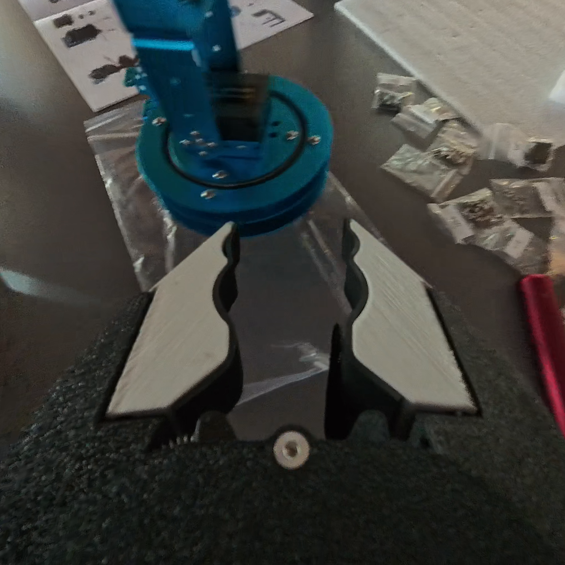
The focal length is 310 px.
Depth reading at the spot at (x=127, y=516)?
=> around 49 millimeters
Kindly provide the distance between the spot at (x=471, y=143) and the spot at (x=14, y=90).
=> around 474 millimeters
What's the camera depth reading for the spot at (x=471, y=143)?
=> around 261 millimeters
